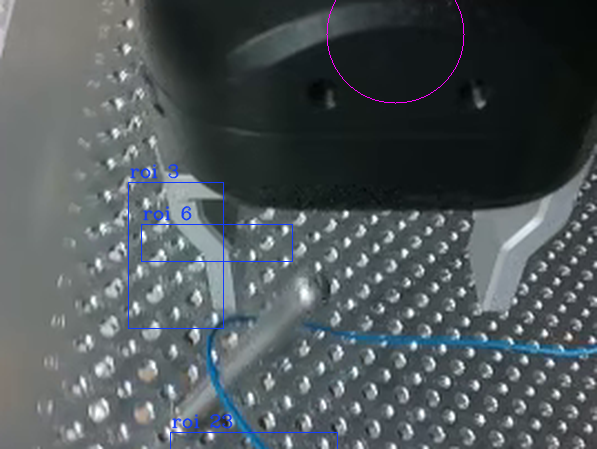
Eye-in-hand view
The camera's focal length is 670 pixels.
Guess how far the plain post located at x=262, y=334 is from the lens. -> 22.0 centimetres
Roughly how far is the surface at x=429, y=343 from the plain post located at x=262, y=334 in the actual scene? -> 19.7 centimetres
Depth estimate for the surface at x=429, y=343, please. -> 39.2 centimetres
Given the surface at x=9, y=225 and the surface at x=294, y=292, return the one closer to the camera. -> The surface at x=294, y=292
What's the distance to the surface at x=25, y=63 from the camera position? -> 37.7 centimetres
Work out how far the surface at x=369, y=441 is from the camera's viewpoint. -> 35.0 centimetres
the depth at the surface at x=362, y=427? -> 35.2 centimetres
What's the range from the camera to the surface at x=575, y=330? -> 44.5 centimetres
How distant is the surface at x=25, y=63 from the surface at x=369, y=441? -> 27.5 centimetres
